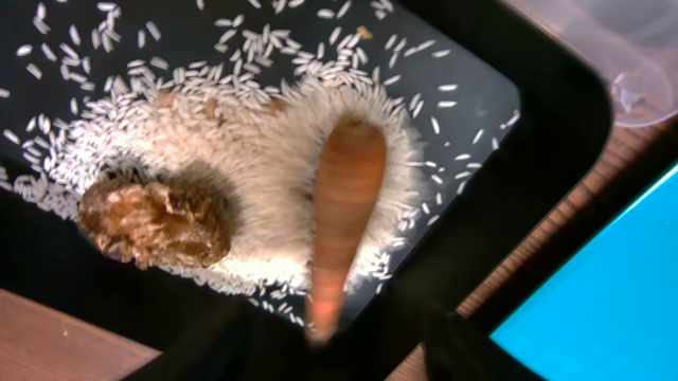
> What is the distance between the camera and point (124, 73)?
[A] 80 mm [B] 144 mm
[B] 144 mm
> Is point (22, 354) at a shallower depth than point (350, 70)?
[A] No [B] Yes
[A] No
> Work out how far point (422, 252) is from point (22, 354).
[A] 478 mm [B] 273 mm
[B] 273 mm
